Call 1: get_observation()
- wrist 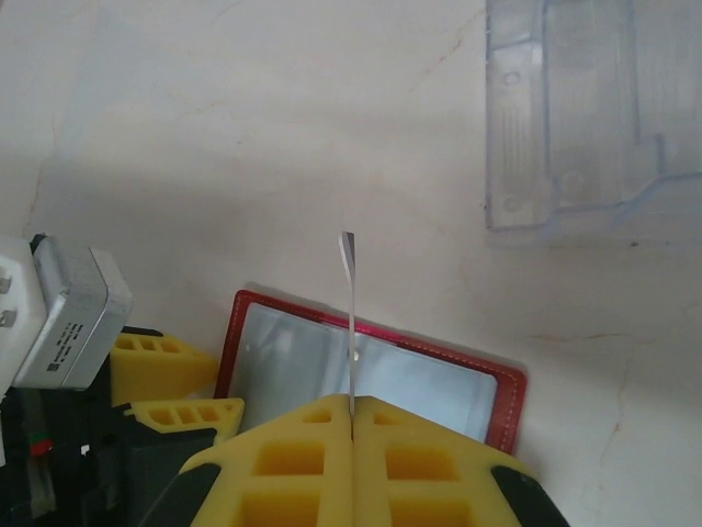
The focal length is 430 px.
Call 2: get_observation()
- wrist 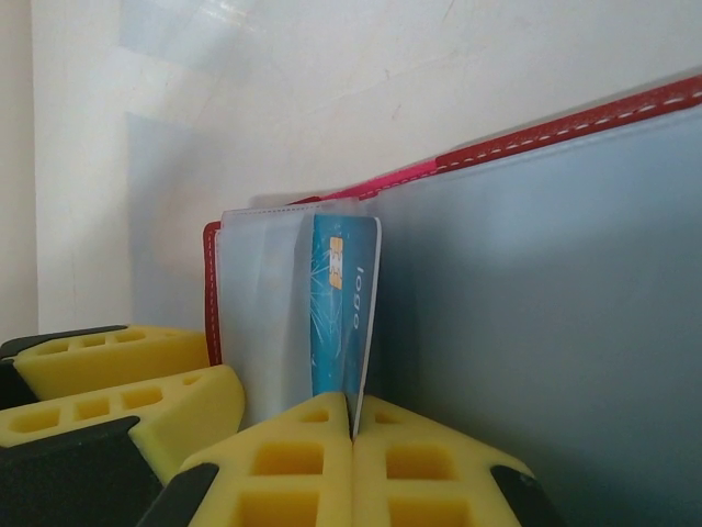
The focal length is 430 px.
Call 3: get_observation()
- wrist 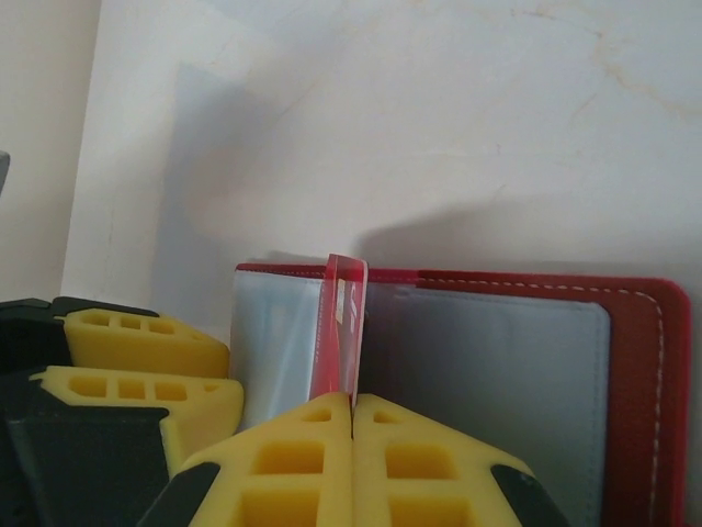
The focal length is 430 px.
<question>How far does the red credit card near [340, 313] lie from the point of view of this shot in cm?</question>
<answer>11.1 centimeters</answer>
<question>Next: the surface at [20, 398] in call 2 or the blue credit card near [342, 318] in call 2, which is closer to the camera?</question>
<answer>The blue credit card near [342, 318] in call 2</answer>
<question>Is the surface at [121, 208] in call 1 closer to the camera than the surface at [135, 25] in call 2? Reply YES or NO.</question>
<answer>NO</answer>
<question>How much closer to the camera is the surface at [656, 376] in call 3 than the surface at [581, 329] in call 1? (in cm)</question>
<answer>9.8 centimeters</answer>
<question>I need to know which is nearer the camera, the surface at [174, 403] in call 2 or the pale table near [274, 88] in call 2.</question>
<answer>The surface at [174, 403] in call 2</answer>
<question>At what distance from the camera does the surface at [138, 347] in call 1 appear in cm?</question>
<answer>22.1 centimeters</answer>
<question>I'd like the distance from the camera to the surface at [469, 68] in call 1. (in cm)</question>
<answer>21.5 centimeters</answer>
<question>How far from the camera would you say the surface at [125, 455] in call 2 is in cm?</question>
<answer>9.8 centimeters</answer>
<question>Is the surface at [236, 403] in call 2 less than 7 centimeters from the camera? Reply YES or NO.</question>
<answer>NO</answer>
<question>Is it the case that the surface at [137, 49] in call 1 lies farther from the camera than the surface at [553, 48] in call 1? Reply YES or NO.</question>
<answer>YES</answer>
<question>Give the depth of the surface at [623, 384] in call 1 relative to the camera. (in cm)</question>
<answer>16.4 centimeters</answer>
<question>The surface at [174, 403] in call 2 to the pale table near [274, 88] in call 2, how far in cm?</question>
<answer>10.2 centimeters</answer>
